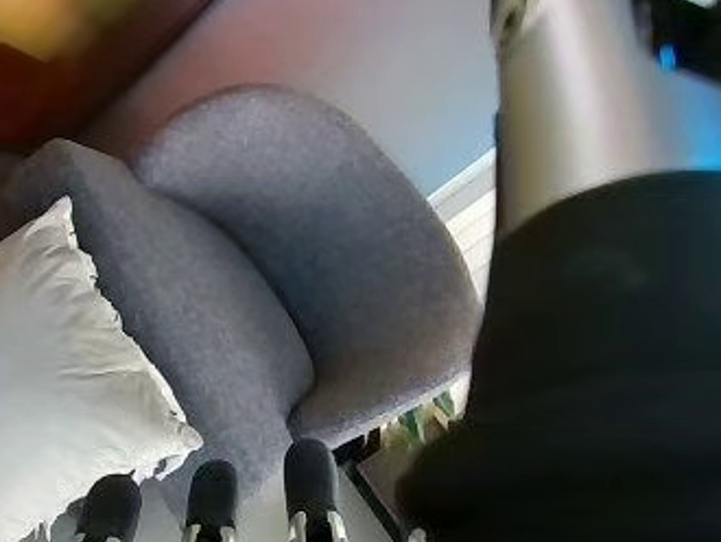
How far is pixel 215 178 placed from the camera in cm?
132.7

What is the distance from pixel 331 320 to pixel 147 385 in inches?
26.03

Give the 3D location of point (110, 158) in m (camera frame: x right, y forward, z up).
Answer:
(-0.431, 1.128, 0.196)

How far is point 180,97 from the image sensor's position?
1.806 m

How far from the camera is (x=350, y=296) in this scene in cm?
149.5

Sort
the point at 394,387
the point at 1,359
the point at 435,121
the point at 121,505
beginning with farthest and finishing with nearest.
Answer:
1. the point at 435,121
2. the point at 394,387
3. the point at 1,359
4. the point at 121,505

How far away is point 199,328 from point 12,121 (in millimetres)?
989

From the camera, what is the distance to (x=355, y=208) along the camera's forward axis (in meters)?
1.540

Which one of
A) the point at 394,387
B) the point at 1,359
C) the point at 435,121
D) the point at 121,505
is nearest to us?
the point at 121,505

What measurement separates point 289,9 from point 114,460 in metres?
1.303

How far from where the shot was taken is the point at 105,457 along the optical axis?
809 mm

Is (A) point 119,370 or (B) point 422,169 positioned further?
(B) point 422,169

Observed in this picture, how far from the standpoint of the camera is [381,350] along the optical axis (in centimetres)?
132.2

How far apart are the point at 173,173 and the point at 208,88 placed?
0.644 m

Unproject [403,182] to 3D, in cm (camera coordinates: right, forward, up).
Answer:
(9.3, 158.5, 20.0)

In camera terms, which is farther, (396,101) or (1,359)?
(396,101)

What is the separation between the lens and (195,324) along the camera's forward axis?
3.292 feet

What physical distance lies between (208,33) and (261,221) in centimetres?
62.1

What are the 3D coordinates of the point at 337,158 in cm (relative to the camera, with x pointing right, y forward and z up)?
(-5.4, 150.8, 24.7)

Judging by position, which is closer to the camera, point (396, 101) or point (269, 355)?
point (269, 355)

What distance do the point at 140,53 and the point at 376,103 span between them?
2.108 feet

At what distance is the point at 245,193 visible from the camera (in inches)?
55.90

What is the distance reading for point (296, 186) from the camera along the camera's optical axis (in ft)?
4.857
